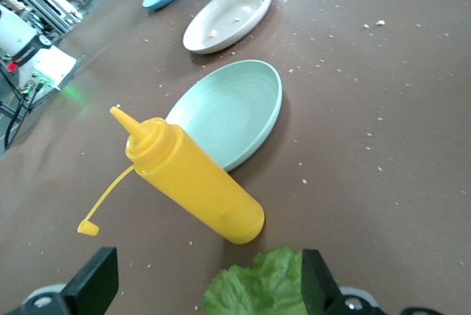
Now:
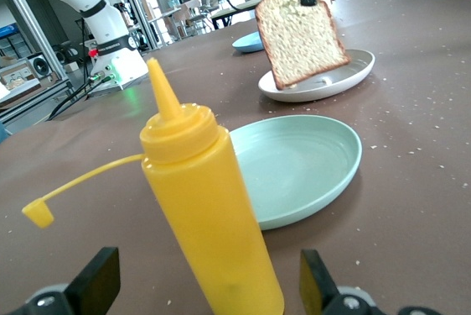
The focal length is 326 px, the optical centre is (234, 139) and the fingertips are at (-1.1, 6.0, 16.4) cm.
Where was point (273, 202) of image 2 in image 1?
[232, 144]
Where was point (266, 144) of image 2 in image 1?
[211, 98]
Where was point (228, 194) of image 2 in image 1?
[198, 165]
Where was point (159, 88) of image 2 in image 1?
[122, 119]
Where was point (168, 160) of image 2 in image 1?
[152, 163]
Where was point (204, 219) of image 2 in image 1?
[190, 186]
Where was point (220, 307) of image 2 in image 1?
[223, 229]
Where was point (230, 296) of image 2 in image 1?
[226, 221]
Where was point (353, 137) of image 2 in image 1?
[272, 71]
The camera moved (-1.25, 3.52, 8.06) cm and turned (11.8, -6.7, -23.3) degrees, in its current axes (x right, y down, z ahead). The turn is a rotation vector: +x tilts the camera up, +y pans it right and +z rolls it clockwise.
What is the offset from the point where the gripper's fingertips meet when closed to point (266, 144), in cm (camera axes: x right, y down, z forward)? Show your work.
Same point in image 1: (211, 98)
Lens distortion: small
Without the rotation = (211, 98) rotated by (-11.8, 6.7, 23.3) degrees = (253, 166)
Disparity in y = 166 - 144 = 22 px
Pixels from centre = 166 - 139 = 27 px
Depth = (focal length * move down - pixels from centre * move ahead) / disparity = (326 * 3.52 - 27 * 8.06) / 22 = (1147.52 - 217.62) / 22 = 929.9 / 22 = 42.3 cm
Right of the camera = (x - centre x) * depth / focal length = (266 - 234) * 42.3 / 326 = 4.2 cm
Down from the camera = (y - centre y) * depth / focal length = (144 - 139) * 42.3 / 326 = 0.6 cm
From the fingertips = (right, down, depth) - fingertips = (4.2, 0.6, 42.3) - (-1.1, 6.0, 16.4) = (5.3, -5.4, 25.9) cm
Is that point where the fingertips would close? no
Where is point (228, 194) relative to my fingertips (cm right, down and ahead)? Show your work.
Same point in image 1: (198, 165)
Lens distortion: small
Without the rotation = (198, 165) rotated by (-11.8, 6.7, 23.3) degrees = (213, 223)
Disparity in y = 223 - 194 = 29 px
Pixels from centre = 223 - 139 = 84 px
Depth = (focal length * move down - pixels from centre * move ahead) / disparity = (326 * 3.52 - 84 * 8.06) / 29 = (1147.52 - 677.04) / 29 = 470.48 / 29 = 16.2 cm
Right of the camera = (x - centre x) * depth / focal length = (228 - 234) * 16.2 / 326 = -0.3 cm
Down from the camera = (y - centre y) * depth / focal length = (194 - 139) * 16.2 / 326 = 2.7 cm
From the fingertips = (right, down, depth) - fingertips = (-0.3, 2.7, 16.2) - (-1.1, 6.0, 16.4) = (0.8, -3.3, -0.2) cm
Is that point where the fingertips would close? no
